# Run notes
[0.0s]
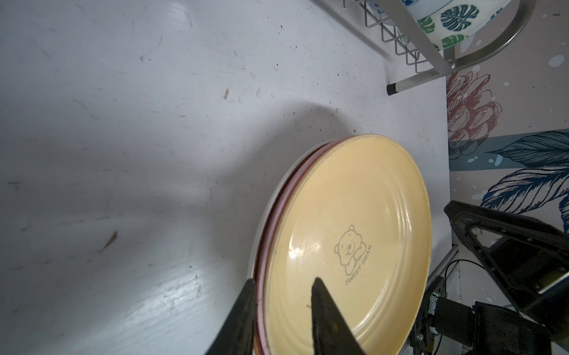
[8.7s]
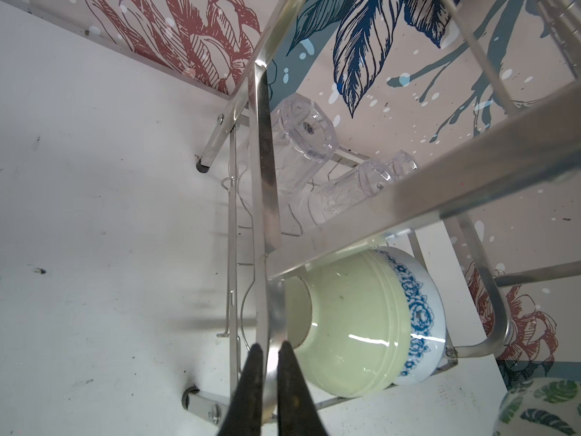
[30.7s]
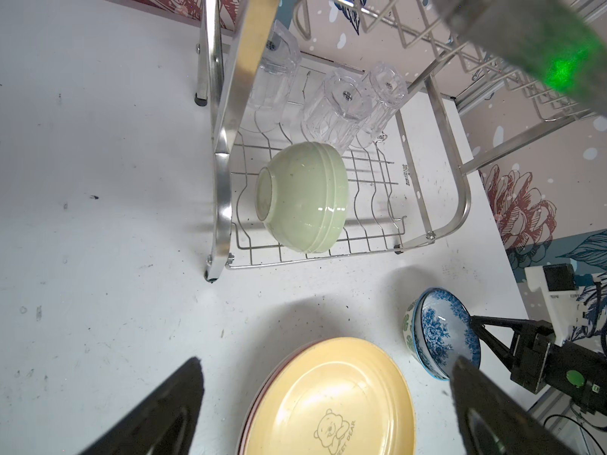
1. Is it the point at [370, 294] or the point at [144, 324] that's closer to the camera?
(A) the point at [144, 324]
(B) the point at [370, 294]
A
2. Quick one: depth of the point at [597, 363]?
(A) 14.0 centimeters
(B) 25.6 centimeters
B
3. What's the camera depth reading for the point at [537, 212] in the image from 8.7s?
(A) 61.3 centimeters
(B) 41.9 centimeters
A
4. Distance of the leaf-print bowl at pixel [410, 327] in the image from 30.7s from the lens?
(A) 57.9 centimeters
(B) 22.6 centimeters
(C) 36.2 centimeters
C
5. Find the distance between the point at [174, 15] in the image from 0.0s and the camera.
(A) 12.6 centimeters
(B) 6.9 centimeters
A
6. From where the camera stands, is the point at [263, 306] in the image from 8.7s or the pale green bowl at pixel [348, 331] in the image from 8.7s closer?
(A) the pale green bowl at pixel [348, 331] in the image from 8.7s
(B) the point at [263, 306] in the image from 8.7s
B
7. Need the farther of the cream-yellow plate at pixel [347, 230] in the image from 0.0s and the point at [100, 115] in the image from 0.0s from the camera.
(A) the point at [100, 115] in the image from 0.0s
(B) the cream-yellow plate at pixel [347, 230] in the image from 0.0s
B
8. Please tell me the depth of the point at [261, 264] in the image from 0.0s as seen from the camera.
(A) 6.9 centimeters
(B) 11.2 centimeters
B
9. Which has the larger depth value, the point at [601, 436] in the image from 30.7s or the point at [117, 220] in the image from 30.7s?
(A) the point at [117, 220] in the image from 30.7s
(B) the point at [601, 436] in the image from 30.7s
B
